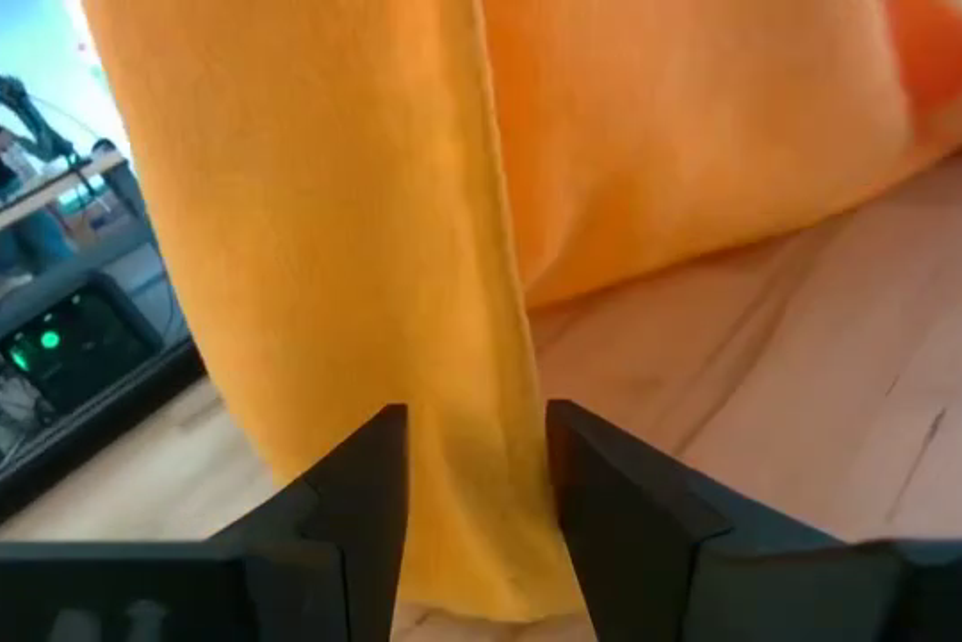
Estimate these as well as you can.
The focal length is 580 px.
What side-to-side motion aligns the claw with the yellow towel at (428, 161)? (in inches)
=> Left by 0.3 in
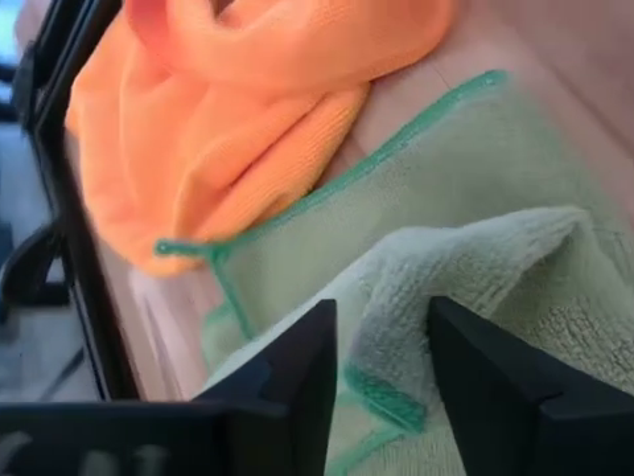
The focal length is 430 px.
What side-to-side motion aligns the claw with the orange towel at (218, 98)?
Options: right by 2.9 in | left by 2.9 in
=> left by 2.9 in
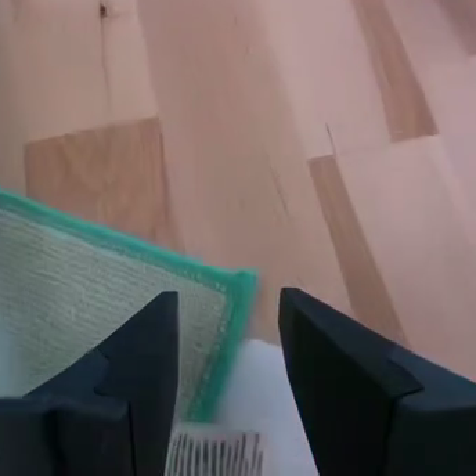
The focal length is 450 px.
What side-to-side motion aligns the claw with the green towel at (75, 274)?
Options: right by 1.7 in | left by 1.7 in
=> left by 1.7 in
